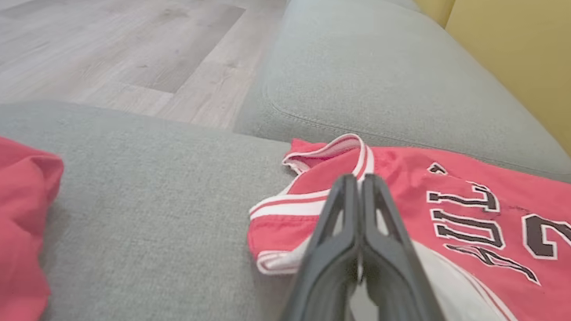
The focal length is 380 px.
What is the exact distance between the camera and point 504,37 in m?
0.958

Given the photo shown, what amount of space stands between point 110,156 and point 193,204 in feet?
0.285

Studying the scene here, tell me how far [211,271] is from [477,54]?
115.2 centimetres

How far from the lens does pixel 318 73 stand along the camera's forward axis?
0.616 meters

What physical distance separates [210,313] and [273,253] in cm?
4.6

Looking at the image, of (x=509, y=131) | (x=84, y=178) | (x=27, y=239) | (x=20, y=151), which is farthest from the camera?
(x=509, y=131)

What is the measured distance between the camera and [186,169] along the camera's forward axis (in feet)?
1.054

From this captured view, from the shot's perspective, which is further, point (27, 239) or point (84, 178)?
point (84, 178)

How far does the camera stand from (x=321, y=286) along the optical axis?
0.233 feet

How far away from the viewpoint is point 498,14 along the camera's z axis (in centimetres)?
102.1

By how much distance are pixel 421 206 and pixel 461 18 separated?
1230 mm

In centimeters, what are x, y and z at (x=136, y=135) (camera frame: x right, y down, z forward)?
(-12.7, -2.2, 35.8)

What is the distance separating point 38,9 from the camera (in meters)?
1.595

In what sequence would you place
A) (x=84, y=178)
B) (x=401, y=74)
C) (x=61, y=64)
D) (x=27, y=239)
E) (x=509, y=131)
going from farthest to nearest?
(x=61, y=64), (x=401, y=74), (x=509, y=131), (x=84, y=178), (x=27, y=239)

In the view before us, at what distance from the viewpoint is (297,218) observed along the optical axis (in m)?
0.259

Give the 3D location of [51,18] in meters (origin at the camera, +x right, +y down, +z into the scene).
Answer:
(-0.853, -0.525, 1.549)

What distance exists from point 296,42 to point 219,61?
2.699 ft

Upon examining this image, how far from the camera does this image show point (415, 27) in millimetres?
1044

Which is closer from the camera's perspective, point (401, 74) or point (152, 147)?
point (152, 147)

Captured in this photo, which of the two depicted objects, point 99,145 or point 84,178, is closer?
point 84,178

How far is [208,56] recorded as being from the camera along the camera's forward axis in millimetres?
1550

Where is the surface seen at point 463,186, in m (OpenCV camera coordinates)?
(0.159, 0.024, 0.324)

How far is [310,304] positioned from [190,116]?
3.652ft
